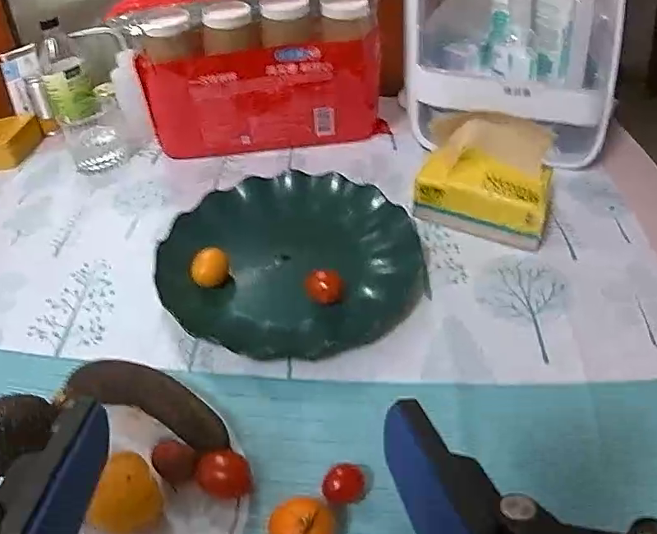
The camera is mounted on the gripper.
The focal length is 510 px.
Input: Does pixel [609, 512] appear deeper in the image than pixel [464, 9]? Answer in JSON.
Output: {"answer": false}
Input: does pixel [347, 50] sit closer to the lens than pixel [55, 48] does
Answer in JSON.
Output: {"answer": true}
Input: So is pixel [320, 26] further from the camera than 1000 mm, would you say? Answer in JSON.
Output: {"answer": false}
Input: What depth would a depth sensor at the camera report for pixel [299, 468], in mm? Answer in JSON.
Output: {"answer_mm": 322}
